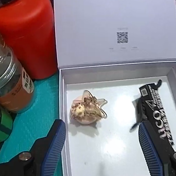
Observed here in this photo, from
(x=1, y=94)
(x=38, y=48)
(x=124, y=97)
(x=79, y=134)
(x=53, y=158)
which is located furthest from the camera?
(x=124, y=97)

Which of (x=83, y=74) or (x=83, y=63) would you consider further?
(x=83, y=74)

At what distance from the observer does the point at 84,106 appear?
260 millimetres

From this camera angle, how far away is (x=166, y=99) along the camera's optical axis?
1.019ft

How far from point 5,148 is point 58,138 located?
0.240 meters

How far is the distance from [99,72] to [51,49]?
0.097 meters

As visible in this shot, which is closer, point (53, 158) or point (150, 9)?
point (53, 158)

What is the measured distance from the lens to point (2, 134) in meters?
0.269

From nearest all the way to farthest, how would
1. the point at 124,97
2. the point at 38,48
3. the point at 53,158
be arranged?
the point at 53,158
the point at 38,48
the point at 124,97

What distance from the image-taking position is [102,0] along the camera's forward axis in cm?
25.3

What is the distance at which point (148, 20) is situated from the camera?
26.3cm

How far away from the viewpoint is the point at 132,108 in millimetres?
306

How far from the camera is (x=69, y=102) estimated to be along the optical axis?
1.034 feet

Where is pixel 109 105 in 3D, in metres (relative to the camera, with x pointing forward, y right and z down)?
(0.311, 0.039, 0.033)

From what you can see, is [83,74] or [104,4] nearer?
[104,4]

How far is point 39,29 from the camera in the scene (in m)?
0.241

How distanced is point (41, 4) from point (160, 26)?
0.207 m

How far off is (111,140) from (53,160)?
205 millimetres

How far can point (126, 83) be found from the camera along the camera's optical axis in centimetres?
32.9

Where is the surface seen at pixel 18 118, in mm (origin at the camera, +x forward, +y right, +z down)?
(309, -137, 60)

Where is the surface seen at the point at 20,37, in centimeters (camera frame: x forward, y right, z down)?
(23.4, -10.5, -7.5)

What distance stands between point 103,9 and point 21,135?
27.1 cm

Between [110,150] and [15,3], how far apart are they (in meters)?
0.293
